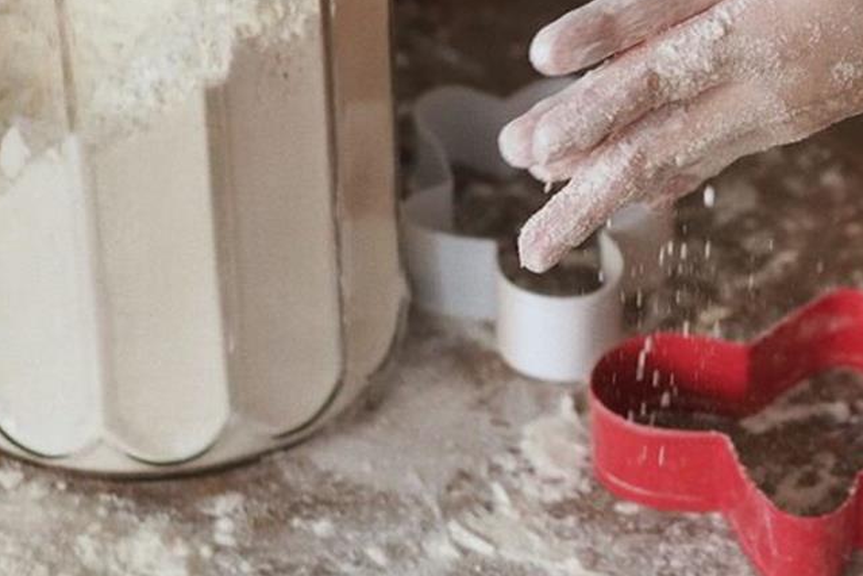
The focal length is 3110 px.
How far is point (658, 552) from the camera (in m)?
0.70
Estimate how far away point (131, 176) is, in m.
0.66
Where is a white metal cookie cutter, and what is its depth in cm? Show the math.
Position in the image: (477, 260)
Edge pixels: (415, 102), (598, 356)
Span in the image = sqrt((598 - 415)^2 + (356 - 102)^2) = 313 px
Physical span: about 7.7 cm
Depth = focal length * physical span / span in the image = 3110 * 7.7 / 313 = 76.5 cm
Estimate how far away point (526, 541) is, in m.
0.70
